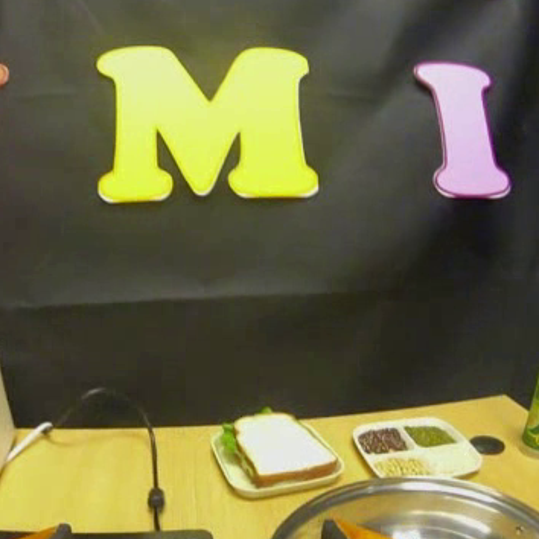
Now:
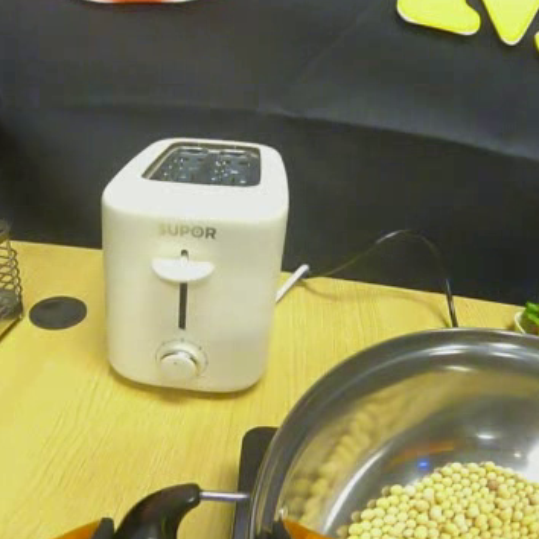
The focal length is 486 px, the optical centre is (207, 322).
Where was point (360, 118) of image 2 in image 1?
[80, 295]
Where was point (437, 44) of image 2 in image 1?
[140, 214]
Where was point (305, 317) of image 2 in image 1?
[36, 460]
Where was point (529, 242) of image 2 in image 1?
[261, 362]
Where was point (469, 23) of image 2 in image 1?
[163, 187]
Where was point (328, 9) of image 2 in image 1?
[44, 210]
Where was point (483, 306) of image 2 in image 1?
[203, 428]
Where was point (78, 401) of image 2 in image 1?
out of view
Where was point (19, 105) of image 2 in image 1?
out of view
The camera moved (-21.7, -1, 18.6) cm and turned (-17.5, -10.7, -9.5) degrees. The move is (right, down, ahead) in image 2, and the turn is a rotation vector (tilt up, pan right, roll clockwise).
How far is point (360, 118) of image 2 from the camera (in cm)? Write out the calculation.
Same point in image 1: (80, 295)
Lens distortion: too large to triangulate
Depth by eye ≈ 52.4 cm
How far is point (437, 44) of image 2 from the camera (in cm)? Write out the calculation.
Same point in image 1: (140, 214)
Lens distortion: too large to triangulate
Depth by eye ≈ 46.8 cm
